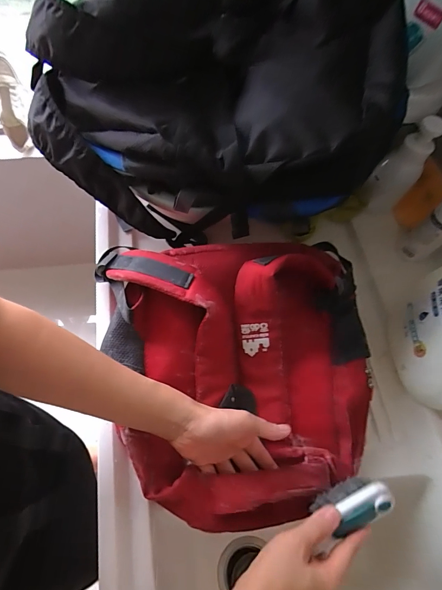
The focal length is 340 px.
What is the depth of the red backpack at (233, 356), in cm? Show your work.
Edge pixels: (233, 244), (233, 533)
Actual span: about 35.7 cm
Apparent span = 533 - 244 = 289 px
Depth = focal length * actual span / apparent span = 340 * 35.7 / 289 = 42.0 cm
